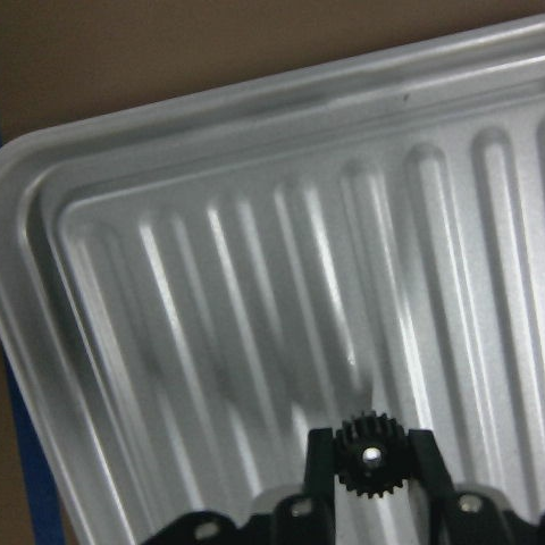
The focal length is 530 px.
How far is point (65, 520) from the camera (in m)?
0.178
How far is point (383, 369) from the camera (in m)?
0.174
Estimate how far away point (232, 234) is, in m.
0.161
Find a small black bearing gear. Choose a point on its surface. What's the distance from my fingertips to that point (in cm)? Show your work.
Where the fingertips would meet: at (370, 462), depth: about 16.0 cm
Small black bearing gear: at (370, 443), depth: about 14.3 cm
Forward = object depth - fingertip depth = 14.3 - 16.0 = -1.7 cm
Right of the fingertips: about -0.1 cm
Down from the fingertips: about -1.1 cm
Straight-line distance = sqrt(forward^2 + right^2 + down^2) = sqrt((-1.7)^2 + (-0.1)^2 + (-1.1)^2) = 2.0 cm
